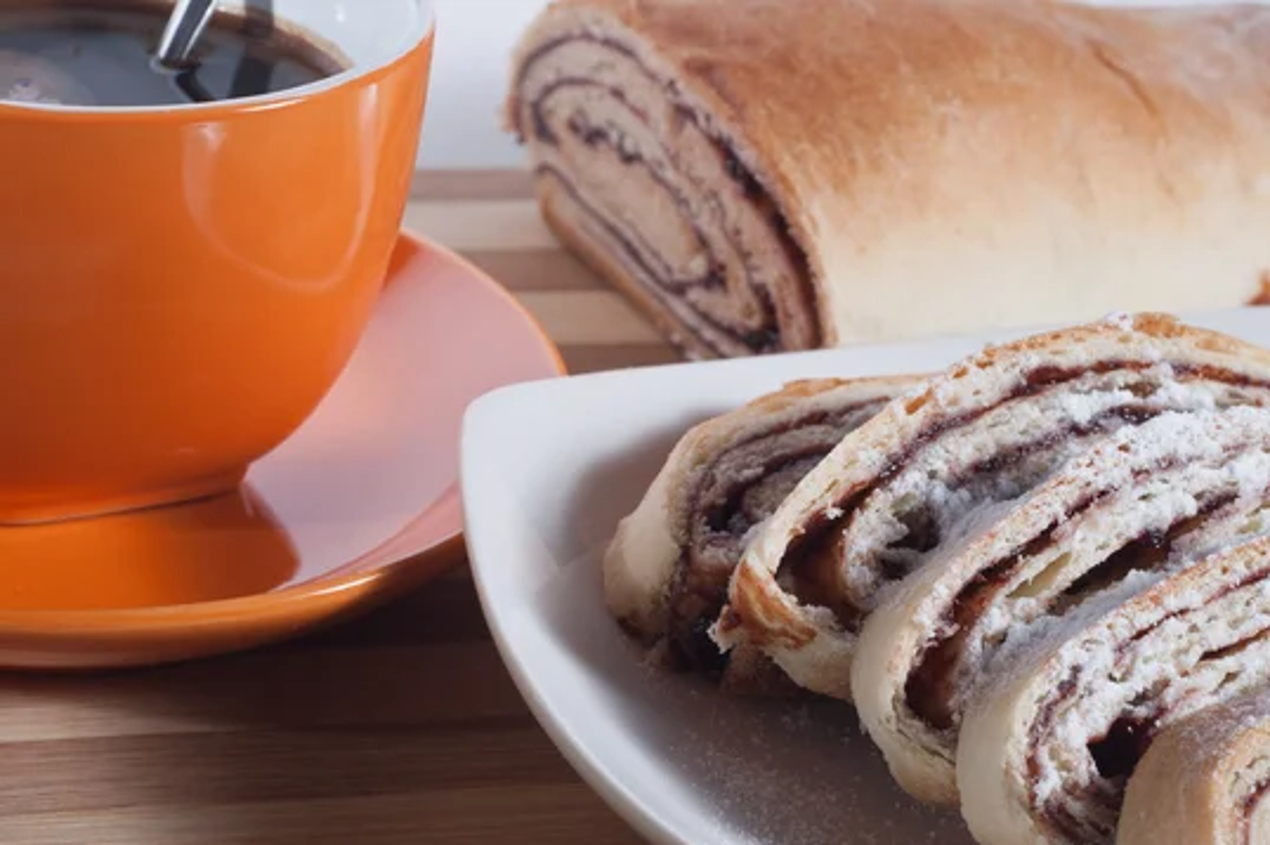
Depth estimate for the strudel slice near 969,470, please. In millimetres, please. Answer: 429 millimeters.
